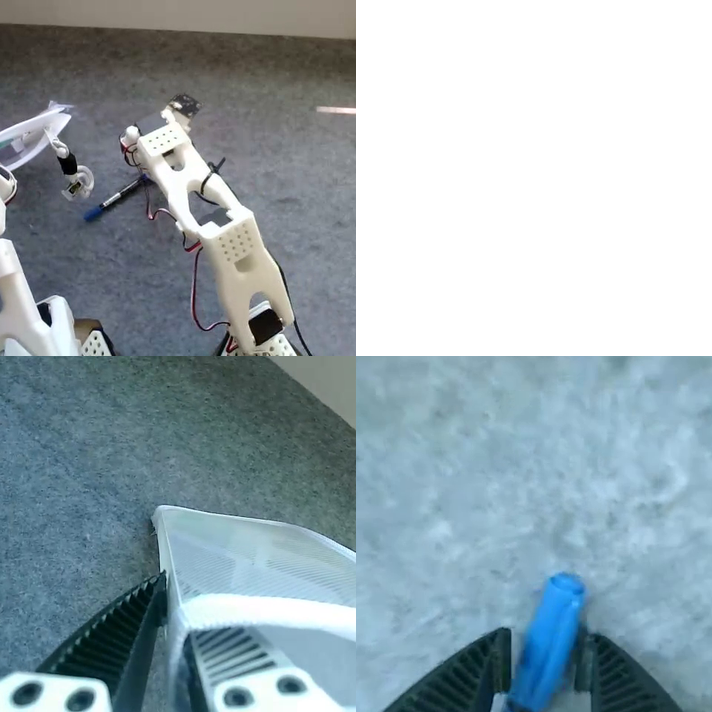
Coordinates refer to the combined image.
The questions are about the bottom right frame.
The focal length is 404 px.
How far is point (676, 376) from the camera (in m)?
0.096
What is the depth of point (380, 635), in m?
0.135
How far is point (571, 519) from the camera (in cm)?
11.1
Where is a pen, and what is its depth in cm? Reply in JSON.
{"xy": [553, 614], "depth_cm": 11.3}
